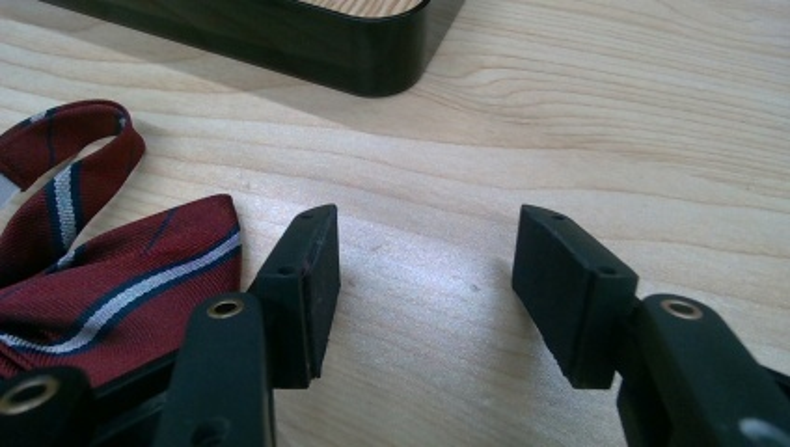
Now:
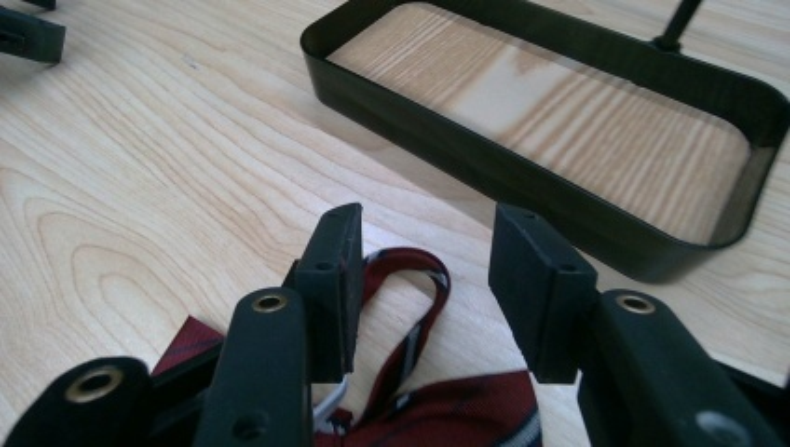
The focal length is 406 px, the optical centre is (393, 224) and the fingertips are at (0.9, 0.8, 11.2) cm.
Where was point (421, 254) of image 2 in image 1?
[100, 104]
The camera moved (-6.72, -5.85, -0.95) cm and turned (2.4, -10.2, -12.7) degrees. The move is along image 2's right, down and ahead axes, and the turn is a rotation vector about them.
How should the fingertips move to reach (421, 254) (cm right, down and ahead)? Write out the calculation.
Match in image 1: (100, 104)
Lens distortion: small
Corrected for the turn = (100, 104) rotated by (-2.4, 10.2, 12.7) degrees = (228, 85)
Shift in x = 228 - 421 = -193 px
Pixels from centre = 228 - 393 = -165 px
Depth = (focal length * move right - pixels from centre * move ahead) / shift = (406 * (-6.72) - (-165) * (-0.95)) / (-193) = (-2728.32 - 156.75) / (-193) = -2885.07 / (-193) = 14.9 cm
Right of the camera = (x - centre x) * depth / focal length = (421 - 393) * 14.9 / 406 = 1.0 cm
Down from the camera = (y - centre y) * depth / focal length = (254 - 224) * 14.9 / 406 = 1.1 cm
Offset = (right, down, depth) - fingertips = (1.0, 1.1, 14.9) - (0.9, 0.8, 11.2) = (0.1, 0.3, 3.7) cm
Is that point where the fingertips would close? no
